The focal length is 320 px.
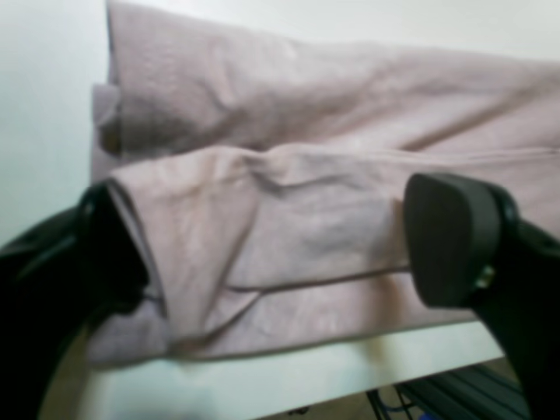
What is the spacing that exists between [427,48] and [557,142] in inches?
3.78

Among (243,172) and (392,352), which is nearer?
(243,172)

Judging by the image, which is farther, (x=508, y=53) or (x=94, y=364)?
(x=508, y=53)

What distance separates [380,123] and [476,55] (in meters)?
0.064

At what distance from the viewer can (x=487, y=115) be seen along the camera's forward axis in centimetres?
15.8

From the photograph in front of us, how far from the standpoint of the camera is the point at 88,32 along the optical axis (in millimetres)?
113

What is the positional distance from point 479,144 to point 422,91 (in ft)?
0.139

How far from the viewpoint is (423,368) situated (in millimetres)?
154

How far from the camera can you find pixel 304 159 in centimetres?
10.6

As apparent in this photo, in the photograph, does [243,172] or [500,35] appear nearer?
[243,172]

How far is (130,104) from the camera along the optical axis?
0.332 feet

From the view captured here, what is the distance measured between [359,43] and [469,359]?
0.165m

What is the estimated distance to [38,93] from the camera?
0.109 meters

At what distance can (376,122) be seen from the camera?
142 millimetres

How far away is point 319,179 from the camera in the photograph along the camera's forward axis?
0.107m

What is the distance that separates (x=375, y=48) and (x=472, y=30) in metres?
0.069

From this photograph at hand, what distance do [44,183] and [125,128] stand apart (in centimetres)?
3.7

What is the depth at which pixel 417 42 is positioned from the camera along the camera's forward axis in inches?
6.06

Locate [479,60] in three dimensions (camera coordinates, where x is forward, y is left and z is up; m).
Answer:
(0.152, -0.097, 0.073)

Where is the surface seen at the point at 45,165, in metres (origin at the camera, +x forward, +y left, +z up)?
(0.111, 0.082, 0.015)

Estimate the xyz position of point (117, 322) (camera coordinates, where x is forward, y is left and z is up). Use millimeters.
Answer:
(104, 53, -37)
